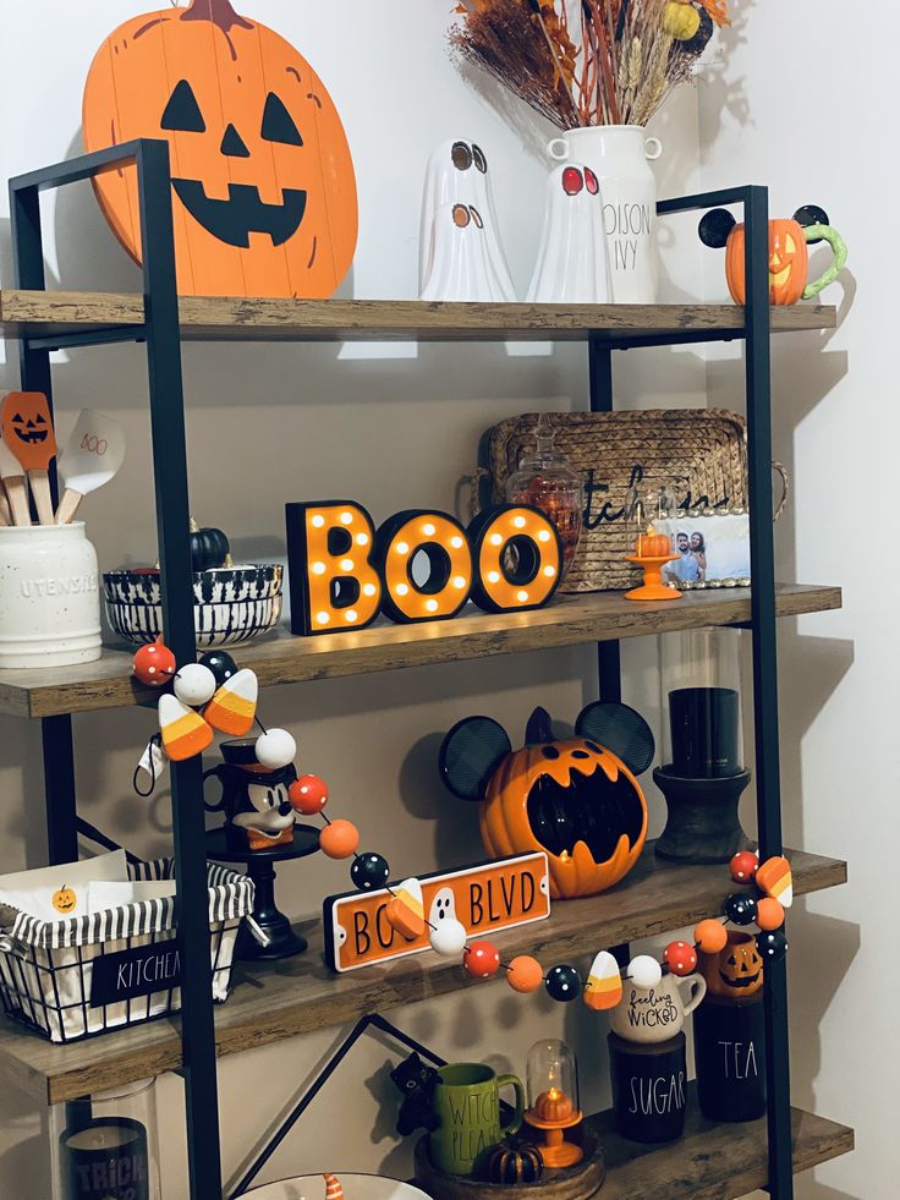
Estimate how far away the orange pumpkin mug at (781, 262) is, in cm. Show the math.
Edge pixels: (704, 246), (846, 246)
Physical size ≈ 18.6 cm
Apparent size = 846 − 704 = 142 px
Focal length ≈ 1480 px
Depth = focal length × physical size ÷ apparent size = 1480 × 18.6 ÷ 142 = 193.9 cm
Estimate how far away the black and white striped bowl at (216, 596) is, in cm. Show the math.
Edge pixels: (104, 612), (283, 604)
Physical size ≈ 18.2 cm
Apparent size = √((283 − 104)² + (612 − 604)²) = 179 px
Depth = focal length × physical size ÷ apparent size = 1480 × 18.2 ÷ 179 = 150.5 cm
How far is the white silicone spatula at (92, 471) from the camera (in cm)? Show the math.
Edge pixels: (111, 417), (57, 524)
Physical size ≈ 12.3 cm
Apparent size = √((111 − 57)² + (524 − 417)²) = 120 px
Depth = focal length × physical size ÷ apparent size = 1480 × 12.3 ÷ 120 = 151.7 cm
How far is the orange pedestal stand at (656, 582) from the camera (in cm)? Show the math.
Edge pixels: (625, 593), (681, 593)
Physical size ≈ 7.0 cm
Apparent size = 681 − 625 = 56 px
Depth = focal length × physical size ÷ apparent size = 1480 × 7.0 ÷ 56 = 185.0 cm
